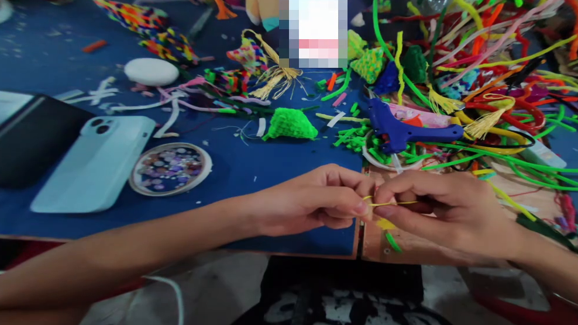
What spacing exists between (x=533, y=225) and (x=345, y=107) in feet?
1.05

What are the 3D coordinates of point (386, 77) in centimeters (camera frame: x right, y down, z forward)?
(13.7, -16.6, 24.4)

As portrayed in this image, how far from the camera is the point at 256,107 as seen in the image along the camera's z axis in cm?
29.7

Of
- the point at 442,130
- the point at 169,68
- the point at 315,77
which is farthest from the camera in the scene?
the point at 169,68

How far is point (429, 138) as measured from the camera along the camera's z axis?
19.3 centimetres

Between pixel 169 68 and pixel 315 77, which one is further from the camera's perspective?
pixel 169 68

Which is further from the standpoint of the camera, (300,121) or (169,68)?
(169,68)

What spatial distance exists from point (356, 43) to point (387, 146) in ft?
0.71

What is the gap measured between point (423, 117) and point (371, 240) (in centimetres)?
23.0

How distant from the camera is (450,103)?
21.3 cm

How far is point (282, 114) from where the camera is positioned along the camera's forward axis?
225 mm

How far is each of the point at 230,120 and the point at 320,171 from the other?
195mm

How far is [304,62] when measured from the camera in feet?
1.24

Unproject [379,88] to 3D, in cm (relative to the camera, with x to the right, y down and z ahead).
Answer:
(13.4, -15.0, 25.8)

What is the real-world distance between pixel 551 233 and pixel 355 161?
268 mm

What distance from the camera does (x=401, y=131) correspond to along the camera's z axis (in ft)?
0.66

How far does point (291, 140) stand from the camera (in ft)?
0.87

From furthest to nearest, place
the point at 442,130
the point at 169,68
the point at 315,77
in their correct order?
the point at 169,68
the point at 315,77
the point at 442,130

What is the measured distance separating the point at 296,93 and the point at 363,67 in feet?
0.37

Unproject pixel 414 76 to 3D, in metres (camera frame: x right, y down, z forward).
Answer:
(0.174, -0.166, 0.228)

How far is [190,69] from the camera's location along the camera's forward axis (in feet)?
1.19

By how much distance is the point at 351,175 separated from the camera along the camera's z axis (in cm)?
14.0
